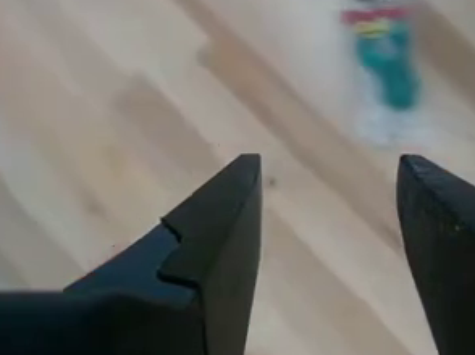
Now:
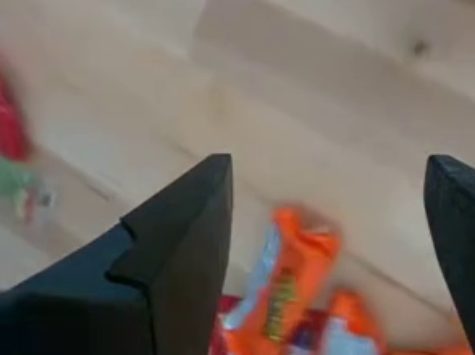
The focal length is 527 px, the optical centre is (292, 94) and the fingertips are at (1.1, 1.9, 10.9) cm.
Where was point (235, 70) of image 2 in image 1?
[138, 145]
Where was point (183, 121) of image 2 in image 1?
[91, 168]
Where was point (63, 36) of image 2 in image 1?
[6, 59]
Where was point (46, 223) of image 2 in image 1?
out of view
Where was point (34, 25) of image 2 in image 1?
out of view
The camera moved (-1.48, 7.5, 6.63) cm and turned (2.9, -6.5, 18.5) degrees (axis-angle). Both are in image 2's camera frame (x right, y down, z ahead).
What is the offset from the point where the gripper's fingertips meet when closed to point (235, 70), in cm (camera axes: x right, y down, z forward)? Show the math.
Match in image 1: (138, 145)
Lens distortion: small
Corrected for the turn = (138, 145) rotated by (-2.9, 6.5, -18.5) degrees = (227, 206)
Parallax in y = 206 − 70 = 136 px
Pixels from centre = 206 − 94 = 112 px
Depth = (focal length × move down − pixels from centre × move ahead) ÷ parallax = (527 × 7.5 − 112 × 6.63) ÷ 136 = (3952.5 − 742.56) ÷ 136 = 3209.94 ÷ 136 = 23.6 cm
Right of the camera = (x − centre x) × depth ÷ focal length = (235 − 292) × 23.6 ÷ 527 = -2.6 cm
Down from the camera = (y − centre y) × depth ÷ focal length = (70 − 94) × 23.6 ÷ 527 = -1.1 cm
Offset = (right, down, depth) − fingertips = (-2.6, -1.1, 23.6) − (1.1, 1.9, 10.9) = (-3.7, -3.0, 12.7) cm
Between the fingers? no
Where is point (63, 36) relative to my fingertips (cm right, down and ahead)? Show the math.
Match in image 1: (6, 59)
Lens distortion: small
Corrected for the turn = (6, 59) rotated by (-2.9, 6.5, -18.5) degrees = (85, 165)
Parallax in y = 165 − 36 = 129 px
Pixels from centre = 165 − 94 = 71 px
Depth = (focal length × move down − pixels from centre × move ahead) ÷ parallax = (527 × 7.5 − 71 × 6.63) ÷ 129 = (3952.5 − 470.73) ÷ 129 = 3481.77 ÷ 129 = 27.0 cm
Right of the camera = (x − centre x) × depth ÷ focal length = (63 − 292) × 27.0 ÷ 527 = -11.7 cm
Down from the camera = (y − centre y) × depth ÷ focal length = (36 − 94) × 27.0 ÷ 527 = -3.0 cm
Offset = (right, down, depth) − fingertips = (-11.7, -3.0, 27.0) − (1.1, 1.9, 10.9) = (-12.8, -4.9, 16.1) cm
Between the fingers? no
